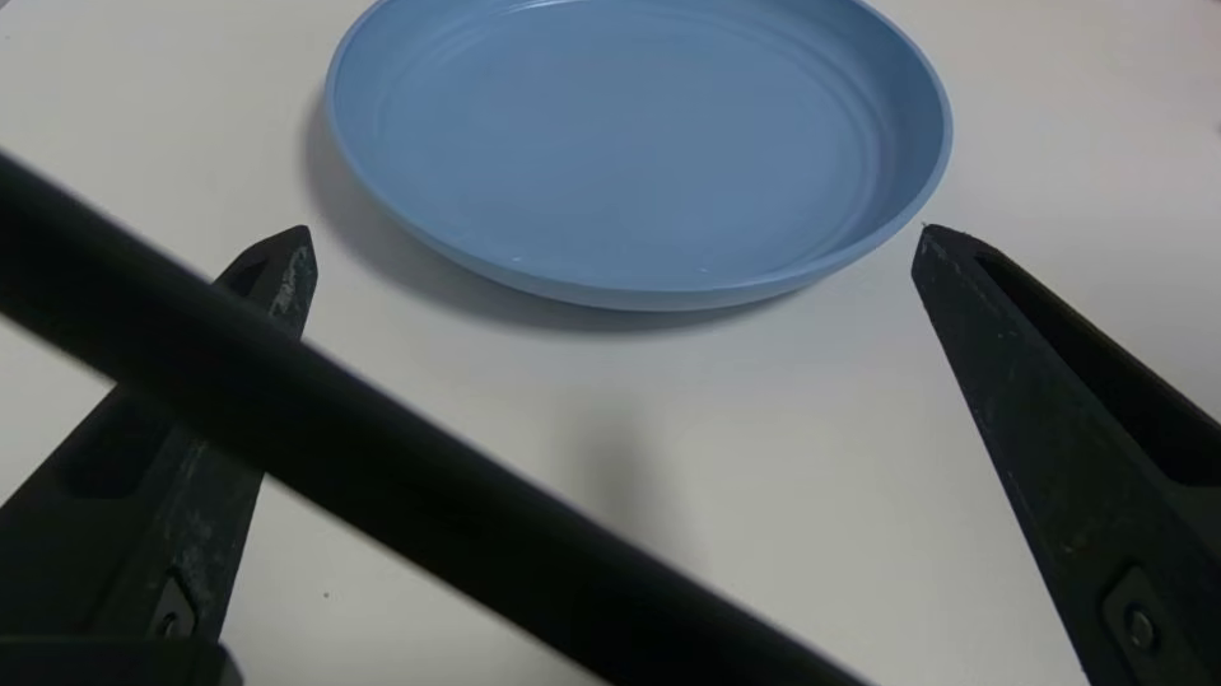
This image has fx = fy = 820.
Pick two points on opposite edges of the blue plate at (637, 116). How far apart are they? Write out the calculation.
Physical span ~ 19.5 cm
Edges: (332, 124), (950, 124)
Span in the image = 950 - 332 = 618 px
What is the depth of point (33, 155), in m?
0.28
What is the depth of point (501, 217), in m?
0.26
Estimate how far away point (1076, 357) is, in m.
0.09
